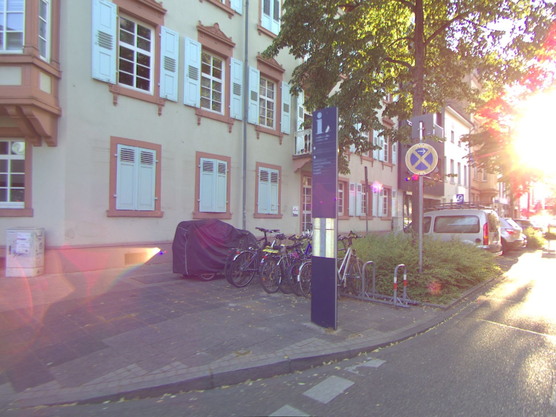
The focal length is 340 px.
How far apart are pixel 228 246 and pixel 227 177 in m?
4.84

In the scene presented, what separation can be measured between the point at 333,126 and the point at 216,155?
7177mm

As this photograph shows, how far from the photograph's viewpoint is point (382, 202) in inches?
803

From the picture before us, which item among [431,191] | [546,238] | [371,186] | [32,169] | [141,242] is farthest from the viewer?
[431,191]

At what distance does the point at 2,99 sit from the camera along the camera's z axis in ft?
23.2

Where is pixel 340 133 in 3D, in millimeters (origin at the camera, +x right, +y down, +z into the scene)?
(1776, -2051, 9688)

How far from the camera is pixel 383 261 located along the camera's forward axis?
720cm

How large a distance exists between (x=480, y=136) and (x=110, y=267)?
69.9 ft

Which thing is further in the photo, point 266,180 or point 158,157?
point 266,180

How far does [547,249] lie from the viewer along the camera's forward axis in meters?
15.8

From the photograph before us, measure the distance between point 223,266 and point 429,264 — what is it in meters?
4.10

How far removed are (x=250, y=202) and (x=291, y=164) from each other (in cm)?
271

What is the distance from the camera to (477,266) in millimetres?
7235

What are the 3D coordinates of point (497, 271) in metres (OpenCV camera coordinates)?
(6.00, 1.64, 9.22)

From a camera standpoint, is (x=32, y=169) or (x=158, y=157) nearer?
(x=32, y=169)

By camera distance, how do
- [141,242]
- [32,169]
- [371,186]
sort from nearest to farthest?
1. [32,169]
2. [141,242]
3. [371,186]

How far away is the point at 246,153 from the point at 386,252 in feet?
21.3

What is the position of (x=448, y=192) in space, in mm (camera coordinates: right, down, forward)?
(14588, -1340, 28930)

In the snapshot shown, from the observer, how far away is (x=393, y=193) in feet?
68.9

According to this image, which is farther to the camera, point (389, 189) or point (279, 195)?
point (389, 189)

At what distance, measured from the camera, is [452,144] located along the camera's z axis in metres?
30.3

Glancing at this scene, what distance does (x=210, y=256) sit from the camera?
297 inches

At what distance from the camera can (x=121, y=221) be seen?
887 cm
